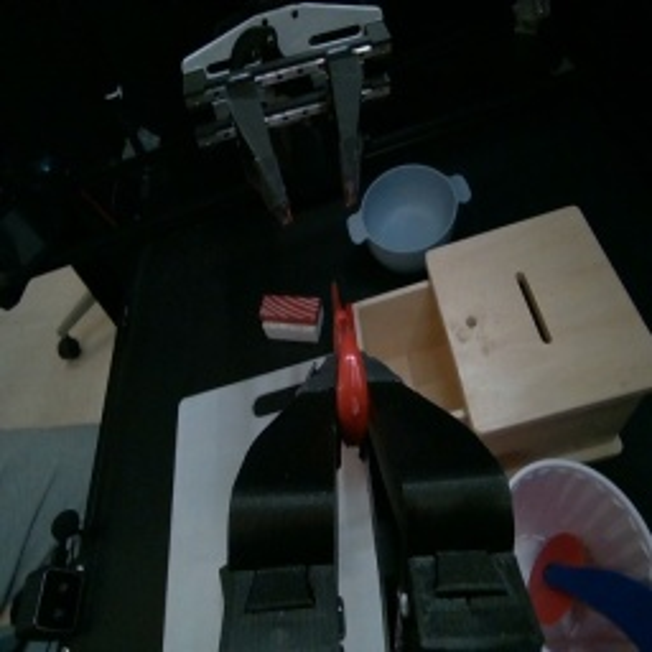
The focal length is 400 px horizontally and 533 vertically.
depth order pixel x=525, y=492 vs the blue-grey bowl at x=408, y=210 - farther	blue-grey bowl at x=408, y=210
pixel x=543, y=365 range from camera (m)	0.328
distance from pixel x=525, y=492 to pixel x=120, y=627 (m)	0.396
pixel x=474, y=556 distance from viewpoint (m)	0.072
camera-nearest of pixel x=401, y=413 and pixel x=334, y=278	pixel x=401, y=413
